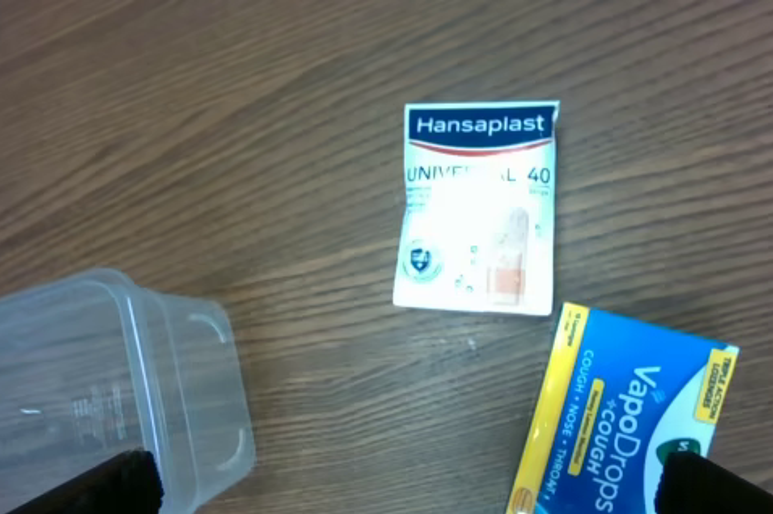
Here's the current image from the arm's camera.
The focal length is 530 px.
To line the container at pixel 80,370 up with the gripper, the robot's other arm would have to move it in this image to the right.
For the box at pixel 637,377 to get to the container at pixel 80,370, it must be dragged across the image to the left.
